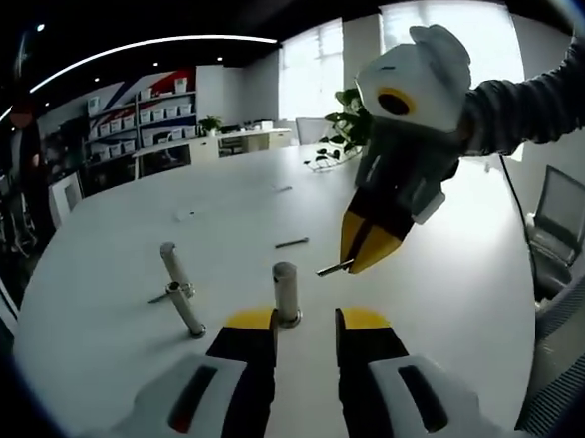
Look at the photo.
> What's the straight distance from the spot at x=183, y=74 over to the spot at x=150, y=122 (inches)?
I'd say 61.0 inches.
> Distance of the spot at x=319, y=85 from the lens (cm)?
The camera is 312.6 centimeters from the spot at x=319, y=85.
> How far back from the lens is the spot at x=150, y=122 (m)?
Roughly 3.798 meters.
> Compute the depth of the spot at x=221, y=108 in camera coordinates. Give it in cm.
Somewhere near 477.6 centimeters.
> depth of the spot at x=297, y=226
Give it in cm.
It's about 35.8 centimeters away.
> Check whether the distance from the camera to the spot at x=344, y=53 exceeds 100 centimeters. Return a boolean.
True
